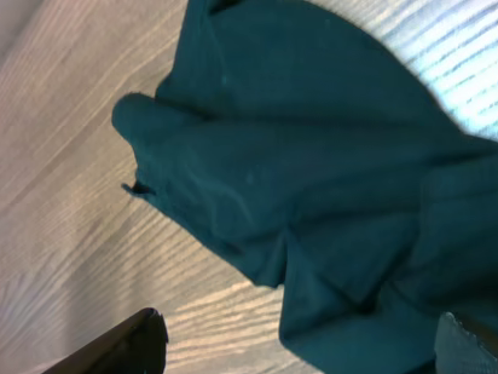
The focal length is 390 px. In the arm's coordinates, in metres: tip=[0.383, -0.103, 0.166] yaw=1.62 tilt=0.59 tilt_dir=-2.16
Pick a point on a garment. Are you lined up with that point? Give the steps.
Garment: at (409, 220)
Where the gripper would land: (420, 229)
Gap right in the image ~ -0.007 m
Gap up in the image ~ 0.004 m
Image right, in the arm's axes = (cos(yaw), sin(yaw)) = (cos(1.62), sin(1.62)) = (-0.049, 0.999)
Image up, in the arm's axes = (-sin(yaw), cos(yaw)) = (-0.999, -0.049)
Move = gap right * image right + gap up * image up = -0.007 * (-0.049, 0.999) + 0.004 * (-0.999, -0.049) = (-0.004, -0.007) m
New position = tip + move = (0.383, -0.103) + (-0.004, -0.007) = (0.379, -0.110) m
Distance to move = sqrt((-0.004)**2 + (-0.007)**2) = 0.008 m
Lined up (within 0.02 m)? 0.008 < 0.02, so yes
